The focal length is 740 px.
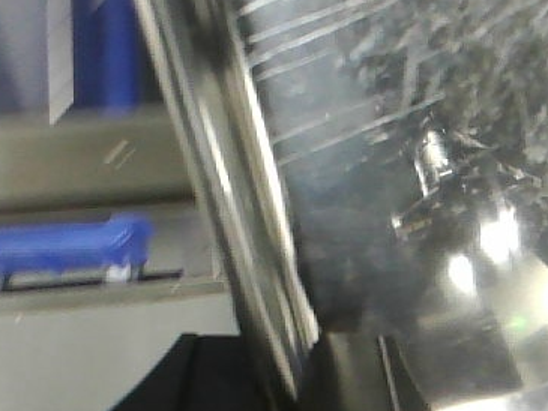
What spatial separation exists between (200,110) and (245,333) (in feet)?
0.218

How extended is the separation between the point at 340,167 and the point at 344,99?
0.054 feet

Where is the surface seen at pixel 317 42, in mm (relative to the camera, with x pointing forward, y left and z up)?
(174, -10, 38)

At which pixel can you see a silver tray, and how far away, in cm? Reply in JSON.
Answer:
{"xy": [485, 125], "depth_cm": 18.2}

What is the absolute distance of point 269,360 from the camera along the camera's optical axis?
0.108m

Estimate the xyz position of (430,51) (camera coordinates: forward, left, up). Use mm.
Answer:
(176, -37, 36)

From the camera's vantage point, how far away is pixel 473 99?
0.180 meters

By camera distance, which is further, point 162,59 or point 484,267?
point 484,267

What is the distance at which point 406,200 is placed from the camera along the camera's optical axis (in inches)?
7.33

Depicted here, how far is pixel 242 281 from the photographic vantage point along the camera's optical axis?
0.119 metres

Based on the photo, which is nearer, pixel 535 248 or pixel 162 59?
pixel 162 59

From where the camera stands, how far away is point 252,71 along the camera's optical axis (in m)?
0.173

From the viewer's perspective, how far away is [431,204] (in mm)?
187

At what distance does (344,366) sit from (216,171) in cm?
6.7

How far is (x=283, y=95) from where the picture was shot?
0.579 ft

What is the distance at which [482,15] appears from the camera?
0.572 feet

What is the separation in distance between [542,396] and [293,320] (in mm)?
92
